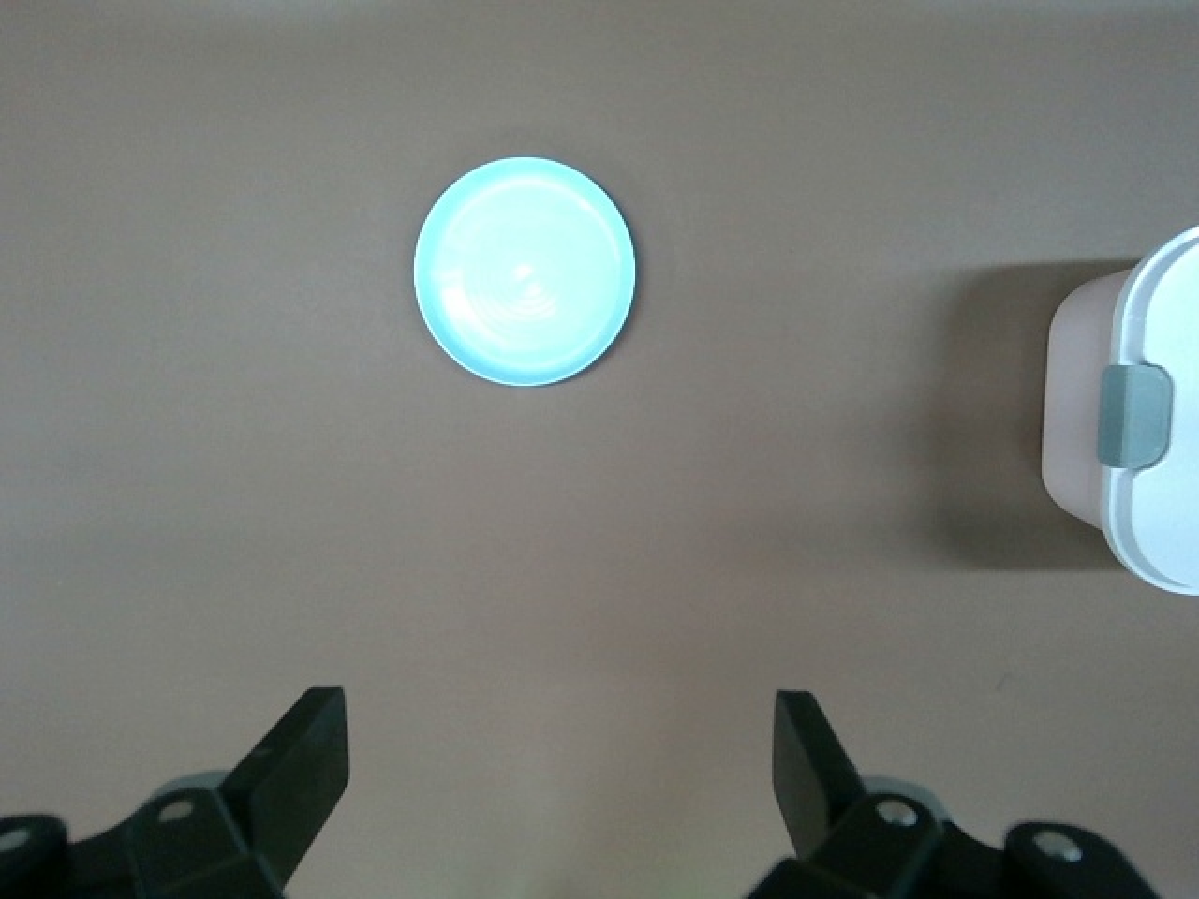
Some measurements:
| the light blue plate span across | 0.187 meters |
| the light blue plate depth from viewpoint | 0.610 meters |
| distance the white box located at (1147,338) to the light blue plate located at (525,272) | 0.443 meters |
